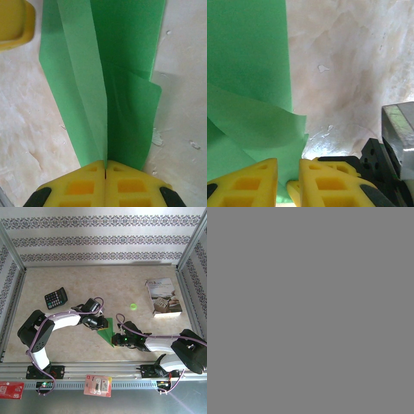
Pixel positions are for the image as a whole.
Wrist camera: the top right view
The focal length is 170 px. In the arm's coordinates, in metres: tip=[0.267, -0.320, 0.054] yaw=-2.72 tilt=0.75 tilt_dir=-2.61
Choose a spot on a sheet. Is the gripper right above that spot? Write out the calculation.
Sheet: pixel (216, 64)
Spot straight below the gripper: (255, 141)
Gap right in the image ≈ -0.017 m
Gap up in the image ≈ 0.053 m
Image right, in the arm's axes = (cos(yaw), sin(yaw)) = (cos(-2.72), sin(-2.72)) = (-0.912, -0.409)
Image up, in the arm's axes = (-sin(yaw), cos(yaw)) = (0.409, -0.912)
Move = gap right * image right + gap up * image up = -0.017 * (-0.912, -0.409) + 0.053 * (0.409, -0.912) = (0.037, -0.041) m
Goal = tip + move = (0.267, -0.320) + (0.037, -0.041) = (0.304, -0.361) m
Length of the move = sqrt(0.037^2 + (-0.041)^2) = 0.055 m
Lined up (within 0.02 m)? 0.055 >= 0.02, so no
